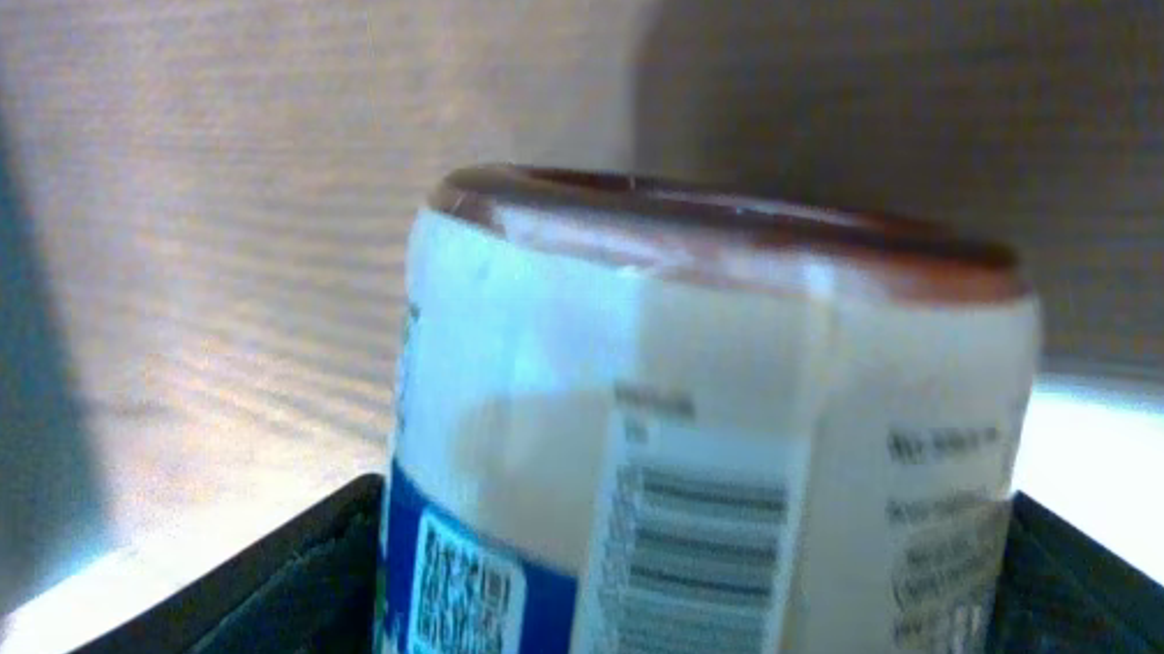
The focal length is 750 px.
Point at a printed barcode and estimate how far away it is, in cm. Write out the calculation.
Position in the image: (691, 571)
Edge pixels: (606, 563), (778, 585)
Apparent size = √((778 − 606)² + (585 − 563)²) = 173 px
Physical size ≈ 1.4 cm
Depth = focal length × physical size / apparent size = 750 × 1.4 / 173 = 6.1 cm
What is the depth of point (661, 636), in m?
0.062
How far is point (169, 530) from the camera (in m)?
0.234
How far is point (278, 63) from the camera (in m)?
0.157
